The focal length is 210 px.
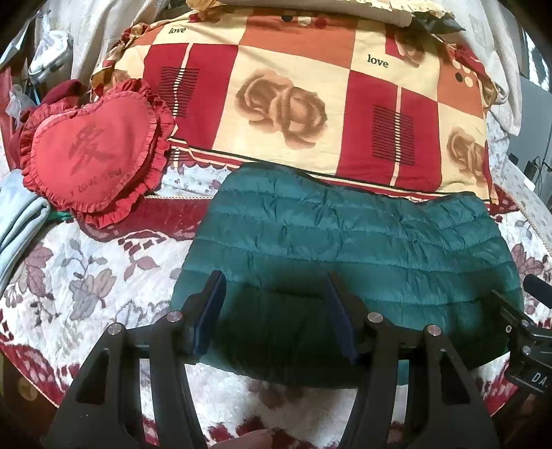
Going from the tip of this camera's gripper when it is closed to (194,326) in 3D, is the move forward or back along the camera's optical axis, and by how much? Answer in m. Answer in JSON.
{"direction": "back", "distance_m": 0.059}

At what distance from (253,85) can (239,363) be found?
1.602ft

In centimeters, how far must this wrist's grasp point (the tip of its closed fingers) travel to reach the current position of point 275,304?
3.5

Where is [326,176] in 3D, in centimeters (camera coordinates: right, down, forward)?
(11.1, -10.3, 42.5)

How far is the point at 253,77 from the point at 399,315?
1.617 ft

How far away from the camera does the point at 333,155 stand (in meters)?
0.418

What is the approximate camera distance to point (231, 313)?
153mm

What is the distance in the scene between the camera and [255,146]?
42.5 centimetres

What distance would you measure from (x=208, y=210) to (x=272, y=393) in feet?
0.722

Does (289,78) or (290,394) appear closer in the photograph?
(290,394)

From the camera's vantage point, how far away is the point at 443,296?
0.462ft

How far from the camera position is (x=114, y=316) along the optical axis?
8.98 inches

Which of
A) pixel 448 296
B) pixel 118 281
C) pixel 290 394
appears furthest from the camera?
pixel 118 281

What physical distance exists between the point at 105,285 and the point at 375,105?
66.3 centimetres

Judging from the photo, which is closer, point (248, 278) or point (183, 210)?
point (248, 278)

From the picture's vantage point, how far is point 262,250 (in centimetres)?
19.6

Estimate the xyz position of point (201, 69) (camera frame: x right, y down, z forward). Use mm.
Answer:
(-167, -367, 379)

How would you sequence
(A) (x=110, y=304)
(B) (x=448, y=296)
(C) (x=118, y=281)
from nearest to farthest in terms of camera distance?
(B) (x=448, y=296) → (A) (x=110, y=304) → (C) (x=118, y=281)

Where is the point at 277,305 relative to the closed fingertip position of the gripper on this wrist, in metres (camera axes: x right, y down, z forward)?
(0.003, 0.026, 0.024)

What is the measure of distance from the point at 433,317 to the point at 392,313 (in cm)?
4.3

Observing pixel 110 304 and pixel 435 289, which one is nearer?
pixel 435 289

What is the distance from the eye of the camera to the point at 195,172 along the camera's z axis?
441 millimetres

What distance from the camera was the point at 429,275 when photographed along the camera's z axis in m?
0.162

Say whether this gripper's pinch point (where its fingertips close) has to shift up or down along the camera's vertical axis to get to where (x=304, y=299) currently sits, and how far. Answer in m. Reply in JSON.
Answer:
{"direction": "down", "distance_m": 0.021}

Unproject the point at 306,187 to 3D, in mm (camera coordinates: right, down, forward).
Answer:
(40, -48, 257)

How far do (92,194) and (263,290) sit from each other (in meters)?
0.431

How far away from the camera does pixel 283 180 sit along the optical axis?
0.260 m
